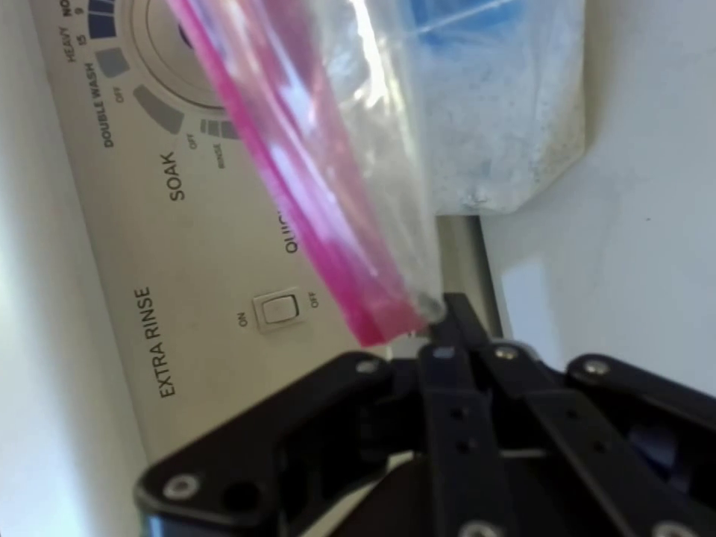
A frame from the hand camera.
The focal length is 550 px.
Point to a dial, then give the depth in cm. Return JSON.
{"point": [161, 48], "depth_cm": 21.7}

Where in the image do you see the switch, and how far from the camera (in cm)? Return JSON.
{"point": [280, 307], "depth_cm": 23.6}

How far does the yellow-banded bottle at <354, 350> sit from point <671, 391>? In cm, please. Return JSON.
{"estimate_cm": null}

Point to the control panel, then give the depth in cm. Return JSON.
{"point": [210, 336], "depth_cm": 22.5}

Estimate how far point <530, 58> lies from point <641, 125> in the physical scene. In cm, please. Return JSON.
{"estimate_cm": 5.8}

